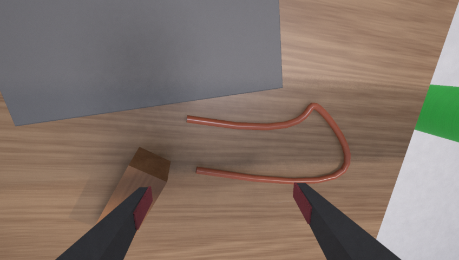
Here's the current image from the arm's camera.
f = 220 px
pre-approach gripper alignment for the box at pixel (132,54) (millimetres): 58 to the left, 87 up
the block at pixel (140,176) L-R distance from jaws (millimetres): 64 to the left
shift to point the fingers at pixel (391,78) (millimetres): 178 to the right, 66 up
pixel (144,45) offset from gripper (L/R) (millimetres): 51 to the left
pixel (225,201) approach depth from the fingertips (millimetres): 77
